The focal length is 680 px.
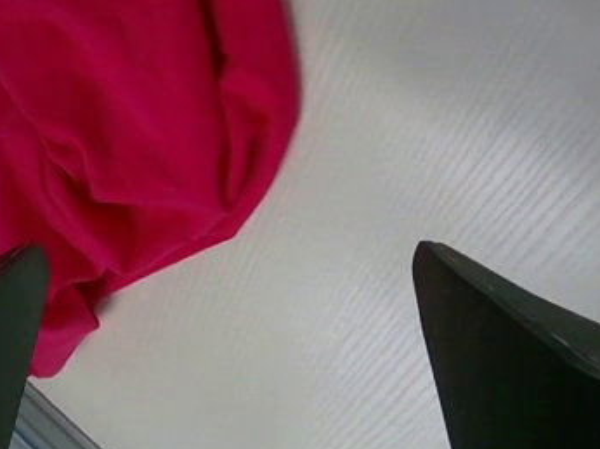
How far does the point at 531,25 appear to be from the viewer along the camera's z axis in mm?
235

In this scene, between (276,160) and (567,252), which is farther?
(276,160)

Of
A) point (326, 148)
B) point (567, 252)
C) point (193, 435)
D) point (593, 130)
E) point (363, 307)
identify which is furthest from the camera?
point (193, 435)

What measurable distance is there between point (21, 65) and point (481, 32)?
0.613 feet

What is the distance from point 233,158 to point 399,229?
7.8 centimetres

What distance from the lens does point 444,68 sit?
0.835 feet

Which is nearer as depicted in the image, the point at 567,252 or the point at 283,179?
the point at 567,252

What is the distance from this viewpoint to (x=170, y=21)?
0.259 metres

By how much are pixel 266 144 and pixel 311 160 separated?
0.022 m

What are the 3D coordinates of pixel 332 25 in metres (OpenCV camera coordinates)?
(0.013, -0.080, 0.267)

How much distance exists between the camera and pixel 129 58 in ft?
0.877

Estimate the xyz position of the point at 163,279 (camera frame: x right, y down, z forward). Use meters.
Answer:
(-0.077, 0.031, 0.380)

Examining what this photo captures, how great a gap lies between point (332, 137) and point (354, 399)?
0.139 metres

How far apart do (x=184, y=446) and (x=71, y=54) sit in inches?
10.68

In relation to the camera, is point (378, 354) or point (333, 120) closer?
point (333, 120)

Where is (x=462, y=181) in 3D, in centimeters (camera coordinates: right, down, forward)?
(6.3, -1.7, 27.2)

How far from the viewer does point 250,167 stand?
0.301 m

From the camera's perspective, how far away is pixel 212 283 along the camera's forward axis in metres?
0.362

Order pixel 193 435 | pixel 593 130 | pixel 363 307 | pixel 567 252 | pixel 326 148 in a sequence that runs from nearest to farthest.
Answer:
pixel 593 130 → pixel 567 252 → pixel 326 148 → pixel 363 307 → pixel 193 435

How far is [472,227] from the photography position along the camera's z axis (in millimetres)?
279

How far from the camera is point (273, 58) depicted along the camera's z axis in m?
0.273

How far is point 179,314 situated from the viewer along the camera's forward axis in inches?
15.23
